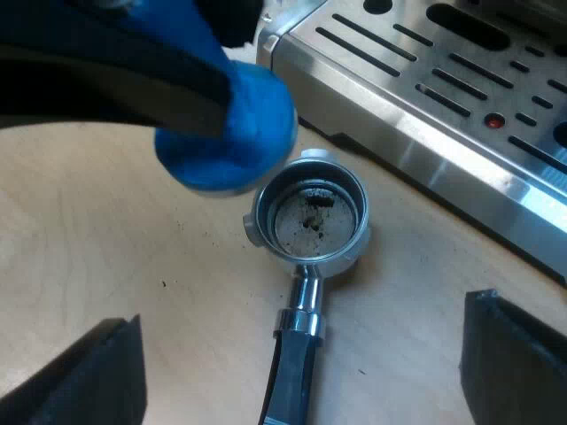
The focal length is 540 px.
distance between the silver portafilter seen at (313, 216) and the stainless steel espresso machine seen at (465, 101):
10.8 cm
